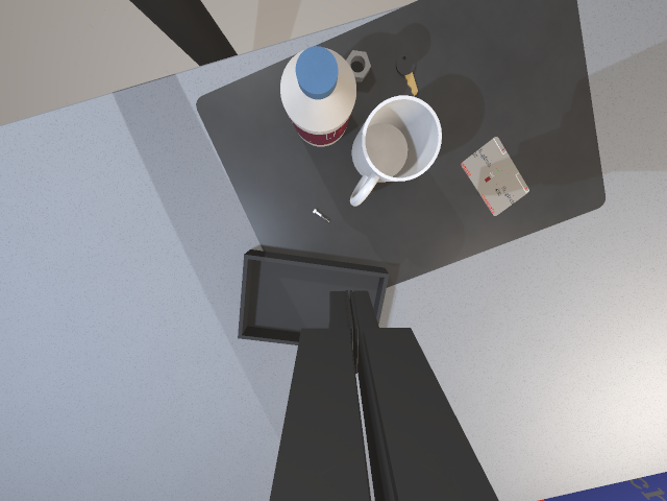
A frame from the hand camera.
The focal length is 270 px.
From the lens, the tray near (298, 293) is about 376 mm away.
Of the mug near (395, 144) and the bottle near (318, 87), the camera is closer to the bottle.
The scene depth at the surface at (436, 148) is 247 mm.
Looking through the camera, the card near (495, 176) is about 348 mm away.
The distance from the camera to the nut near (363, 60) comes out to 305 mm.
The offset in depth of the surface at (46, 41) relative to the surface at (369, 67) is 704 mm.
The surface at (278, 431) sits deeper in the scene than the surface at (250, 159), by 98 mm.
